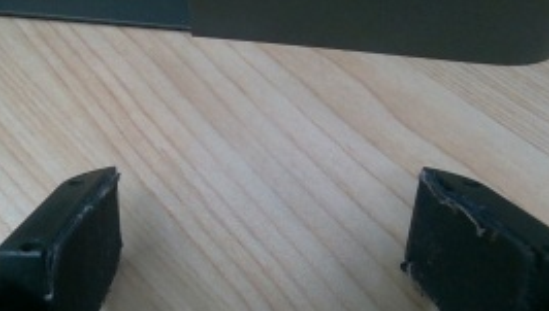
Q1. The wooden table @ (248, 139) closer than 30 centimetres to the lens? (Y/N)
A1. Y

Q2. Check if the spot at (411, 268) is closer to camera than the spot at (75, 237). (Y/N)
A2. N

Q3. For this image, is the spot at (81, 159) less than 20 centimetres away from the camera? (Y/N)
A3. Y

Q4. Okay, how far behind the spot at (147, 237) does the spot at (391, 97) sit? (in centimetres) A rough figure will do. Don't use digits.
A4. three centimetres

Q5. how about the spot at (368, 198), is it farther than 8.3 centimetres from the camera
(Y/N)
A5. Y

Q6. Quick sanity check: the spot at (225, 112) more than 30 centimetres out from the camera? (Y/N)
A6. N

